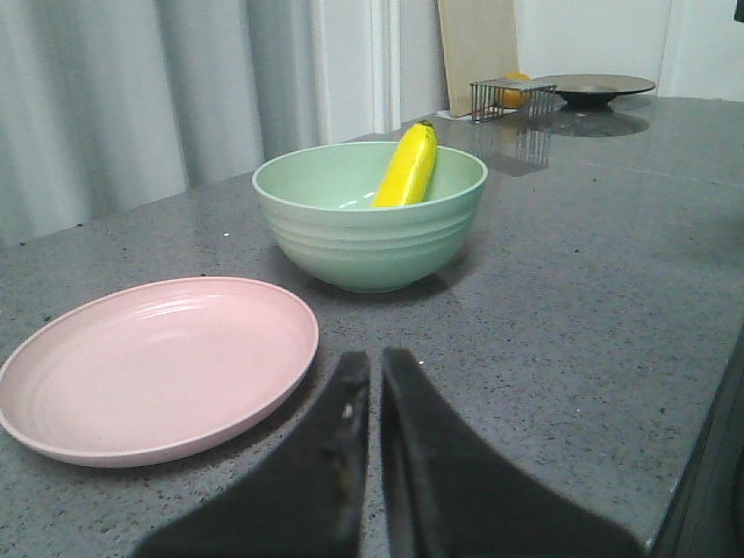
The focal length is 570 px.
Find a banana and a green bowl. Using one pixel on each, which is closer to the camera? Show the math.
Banana: at (403, 185), depth ≈ 51.1 cm
Green bowl: at (360, 247), depth ≈ 41.2 cm
Compare the depths: 41.2 < 51.1
Closer: green bowl
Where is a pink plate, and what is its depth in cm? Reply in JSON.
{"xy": [158, 371], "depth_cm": 39.1}
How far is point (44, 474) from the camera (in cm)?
31.1
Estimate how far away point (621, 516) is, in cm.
28.4
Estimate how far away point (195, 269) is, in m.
0.546
